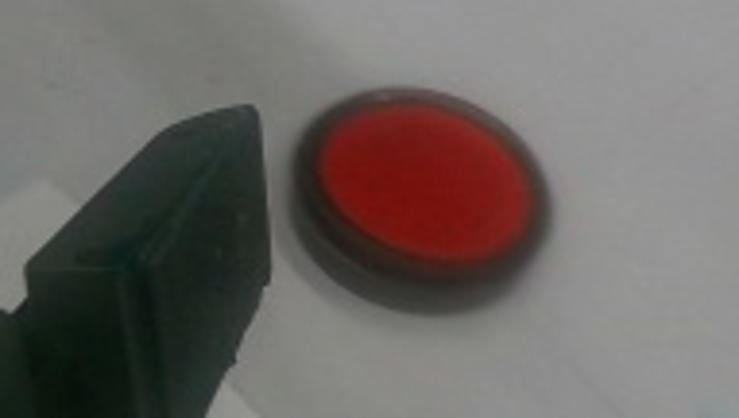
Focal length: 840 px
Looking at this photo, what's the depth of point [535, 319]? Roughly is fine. 21 cm
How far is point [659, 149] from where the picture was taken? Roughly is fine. 26 cm
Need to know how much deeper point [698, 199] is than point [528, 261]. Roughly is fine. 4 cm
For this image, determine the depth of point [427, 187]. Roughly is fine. 22 cm
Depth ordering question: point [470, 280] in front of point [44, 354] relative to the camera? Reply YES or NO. NO
